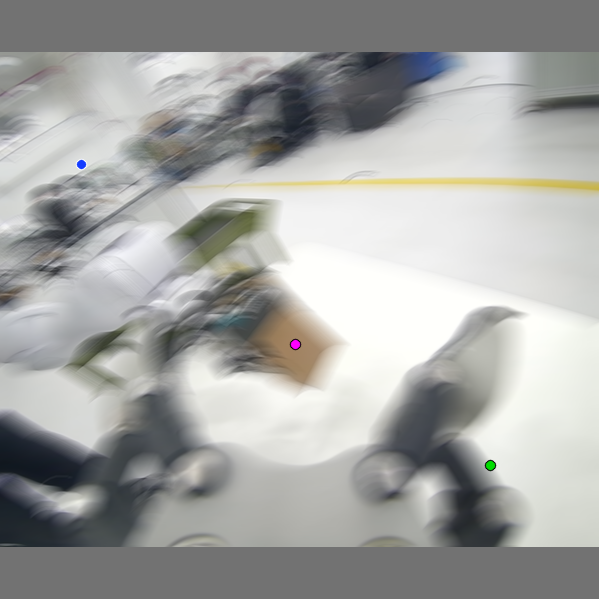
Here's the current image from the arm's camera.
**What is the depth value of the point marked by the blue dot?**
about 5246 millimetres

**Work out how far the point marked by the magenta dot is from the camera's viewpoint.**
about 361 millimetres

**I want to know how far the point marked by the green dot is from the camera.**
about 318 millimetres

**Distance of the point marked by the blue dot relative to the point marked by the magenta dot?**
about 7467 millimetres

